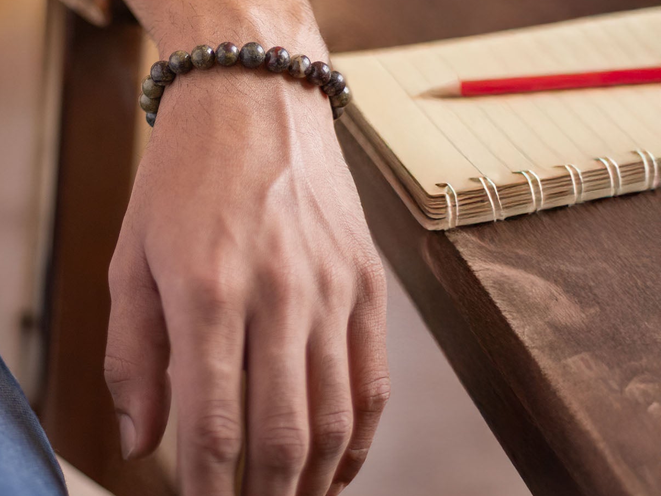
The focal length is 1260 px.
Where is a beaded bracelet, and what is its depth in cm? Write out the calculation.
Location: (247, 61)
Endpoints: (150, 72), (343, 76)
Size in the image = √((343 - 150)² + (76 - 72)²) = 193 px
Real size ≈ 6.7 cm
Depth = focal length × real size / size in the image = 1260 × 6.7 / 193 = 43.7 cm
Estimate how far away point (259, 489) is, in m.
0.371
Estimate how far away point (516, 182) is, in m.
0.428
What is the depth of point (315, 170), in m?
0.416
